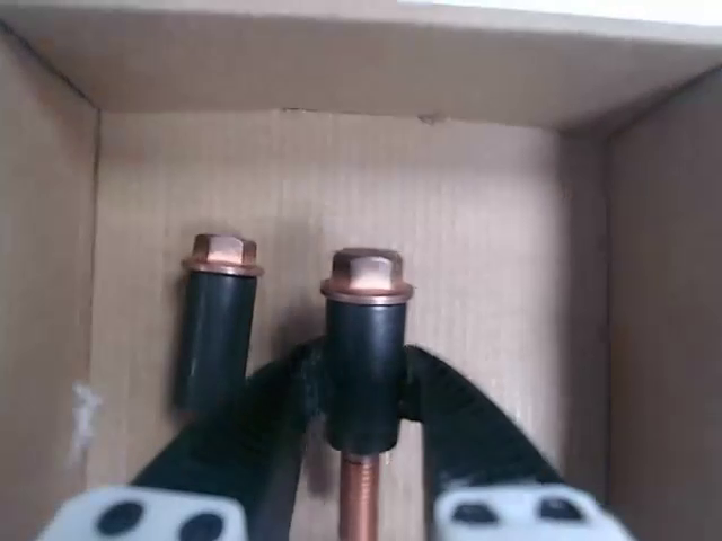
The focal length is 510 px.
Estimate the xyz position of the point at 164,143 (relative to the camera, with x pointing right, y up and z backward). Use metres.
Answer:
(-0.053, 0.033, -0.130)

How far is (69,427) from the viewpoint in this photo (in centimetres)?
13.0

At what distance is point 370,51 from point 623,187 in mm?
78

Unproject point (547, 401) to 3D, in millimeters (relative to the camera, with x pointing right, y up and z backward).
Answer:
(48, -36, -139)

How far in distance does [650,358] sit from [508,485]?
67 millimetres

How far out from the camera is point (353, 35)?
0.10 metres

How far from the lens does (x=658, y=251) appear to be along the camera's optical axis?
12.4cm

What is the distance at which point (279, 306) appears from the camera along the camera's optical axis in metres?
0.13

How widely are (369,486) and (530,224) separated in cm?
7.9

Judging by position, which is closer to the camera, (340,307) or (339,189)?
(340,307)

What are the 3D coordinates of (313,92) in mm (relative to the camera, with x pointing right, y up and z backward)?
(-14, 43, -123)

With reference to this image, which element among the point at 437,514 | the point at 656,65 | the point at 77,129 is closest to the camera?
the point at 437,514

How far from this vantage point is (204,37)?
0.10 m

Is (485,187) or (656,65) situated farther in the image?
(485,187)

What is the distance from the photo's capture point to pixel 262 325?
133mm

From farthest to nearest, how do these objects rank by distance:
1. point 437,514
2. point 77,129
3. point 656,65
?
1. point 77,129
2. point 656,65
3. point 437,514

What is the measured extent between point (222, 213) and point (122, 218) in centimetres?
2.5

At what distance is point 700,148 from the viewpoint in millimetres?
112

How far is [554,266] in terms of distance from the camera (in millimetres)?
140

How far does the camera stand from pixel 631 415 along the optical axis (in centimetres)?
13.3

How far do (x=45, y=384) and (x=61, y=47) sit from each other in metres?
0.08

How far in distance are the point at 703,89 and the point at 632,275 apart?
1.83 inches
